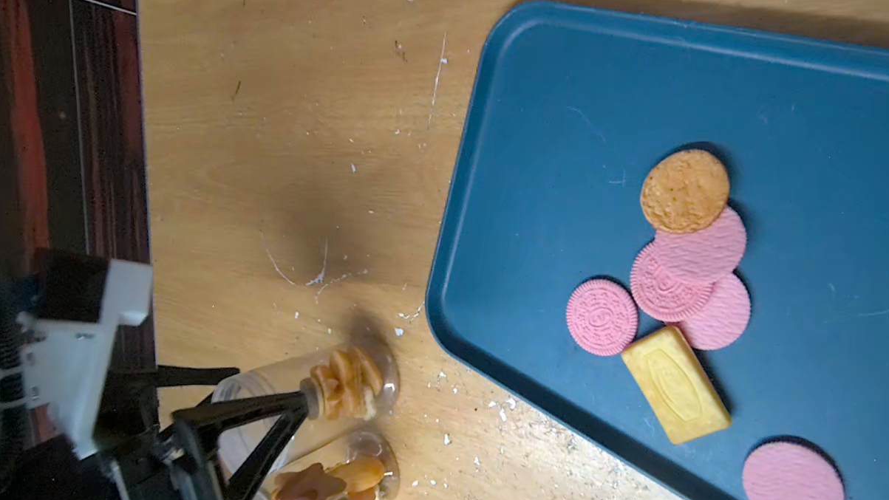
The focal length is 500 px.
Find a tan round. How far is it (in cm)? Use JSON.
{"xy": [687, 182], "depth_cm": 25.7}
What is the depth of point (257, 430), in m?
0.289
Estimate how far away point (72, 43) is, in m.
0.601
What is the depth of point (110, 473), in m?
0.237
